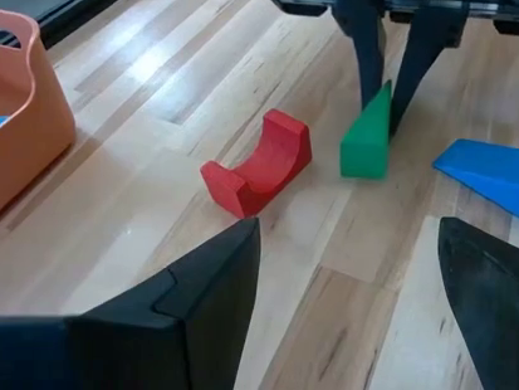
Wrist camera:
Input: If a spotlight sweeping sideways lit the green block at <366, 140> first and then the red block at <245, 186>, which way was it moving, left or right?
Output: left
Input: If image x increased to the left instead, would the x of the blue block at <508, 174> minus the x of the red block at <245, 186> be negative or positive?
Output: negative
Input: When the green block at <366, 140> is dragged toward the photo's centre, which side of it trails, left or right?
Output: right
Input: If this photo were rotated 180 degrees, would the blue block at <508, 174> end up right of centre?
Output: no
